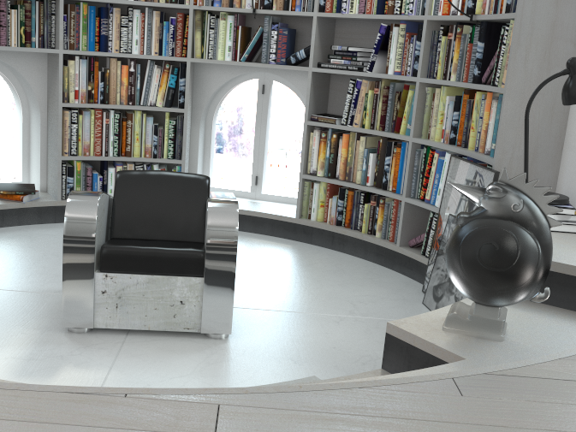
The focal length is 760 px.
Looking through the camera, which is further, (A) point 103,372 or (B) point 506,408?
(A) point 103,372

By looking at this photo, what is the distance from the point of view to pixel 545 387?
178 centimetres

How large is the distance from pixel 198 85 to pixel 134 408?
4.77 metres

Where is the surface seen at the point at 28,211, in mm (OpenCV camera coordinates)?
(-1912, -32, 5492)

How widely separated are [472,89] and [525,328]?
7.44ft

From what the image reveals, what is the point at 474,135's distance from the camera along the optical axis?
4500mm

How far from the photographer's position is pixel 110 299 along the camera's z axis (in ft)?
11.7

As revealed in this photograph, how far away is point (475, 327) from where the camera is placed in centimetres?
255

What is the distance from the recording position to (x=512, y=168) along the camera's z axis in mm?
4099

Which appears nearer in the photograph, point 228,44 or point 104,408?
point 104,408

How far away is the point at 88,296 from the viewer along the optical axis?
3.55 m

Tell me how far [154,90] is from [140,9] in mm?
659

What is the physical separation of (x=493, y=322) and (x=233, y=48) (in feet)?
12.1

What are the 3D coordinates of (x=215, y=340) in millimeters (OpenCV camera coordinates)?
(-355, 609, 3671)

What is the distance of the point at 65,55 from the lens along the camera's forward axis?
5.70 m

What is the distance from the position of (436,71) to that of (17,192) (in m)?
3.06

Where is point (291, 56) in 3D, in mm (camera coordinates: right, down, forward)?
(22, -1162, 5548)

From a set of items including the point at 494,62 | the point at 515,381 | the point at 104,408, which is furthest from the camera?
the point at 494,62

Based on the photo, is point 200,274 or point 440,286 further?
point 440,286

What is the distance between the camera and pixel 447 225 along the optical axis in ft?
14.5

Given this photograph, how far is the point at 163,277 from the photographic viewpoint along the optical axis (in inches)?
141

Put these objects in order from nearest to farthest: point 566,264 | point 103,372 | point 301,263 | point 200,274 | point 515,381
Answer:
1. point 515,381
2. point 566,264
3. point 103,372
4. point 200,274
5. point 301,263

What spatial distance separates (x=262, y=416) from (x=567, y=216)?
7.96 ft
